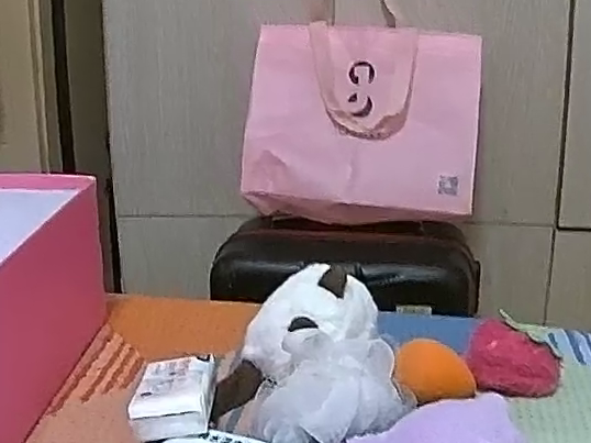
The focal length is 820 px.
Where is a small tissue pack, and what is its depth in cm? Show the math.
Position in the image: (174, 395)
Opposite edges: (127, 407), (213, 392)
Span in the image = sqrt((213 - 127)^2 + (407 - 392)^2) = 87 px
Physical span ≈ 4.8 cm
Distance = focal length * physical span / span in the image = 820 * 4.8 / 87 = 45.2 cm
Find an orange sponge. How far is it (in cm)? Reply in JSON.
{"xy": [432, 369], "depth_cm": 47.7}
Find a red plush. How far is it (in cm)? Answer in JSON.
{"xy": [513, 360], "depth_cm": 49.4}
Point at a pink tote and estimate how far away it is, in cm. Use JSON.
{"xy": [360, 124], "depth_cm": 107.2}
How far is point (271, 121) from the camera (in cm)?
108.3
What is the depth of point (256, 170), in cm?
108.3
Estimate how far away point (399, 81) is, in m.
1.067
